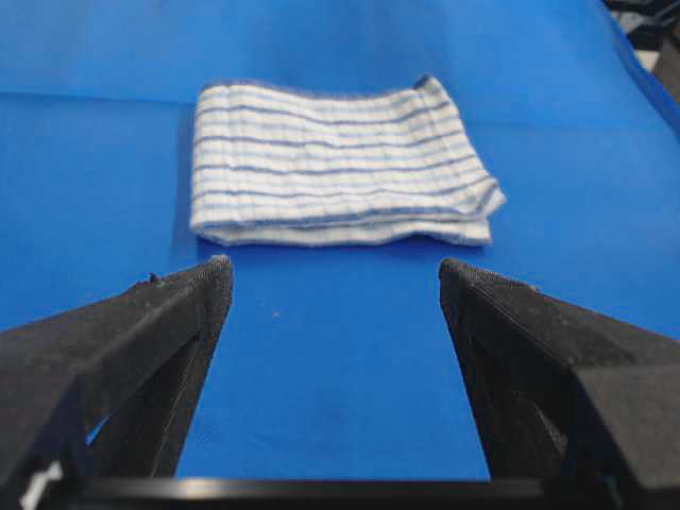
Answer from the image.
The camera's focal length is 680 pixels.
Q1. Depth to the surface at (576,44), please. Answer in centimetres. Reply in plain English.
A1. Around 60.2 centimetres.

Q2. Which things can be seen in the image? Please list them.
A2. Striped cloth, blue surface, dark gripper fingers

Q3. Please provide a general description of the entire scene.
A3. A folded white cloth with blue stripes lies on a bright blue surface. Two dark gripper fingers extend into view from the lower left and lower right, with nothing held between them.

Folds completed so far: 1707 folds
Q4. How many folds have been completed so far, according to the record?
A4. 1707 folds

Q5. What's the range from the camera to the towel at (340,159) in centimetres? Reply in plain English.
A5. Its depth is about 43.2 centimetres.

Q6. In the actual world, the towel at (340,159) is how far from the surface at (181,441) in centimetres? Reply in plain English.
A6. Around 31.6 centimetres.

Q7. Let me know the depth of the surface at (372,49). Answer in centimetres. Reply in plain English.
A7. Roughly 56.0 centimetres from the viewpoint.

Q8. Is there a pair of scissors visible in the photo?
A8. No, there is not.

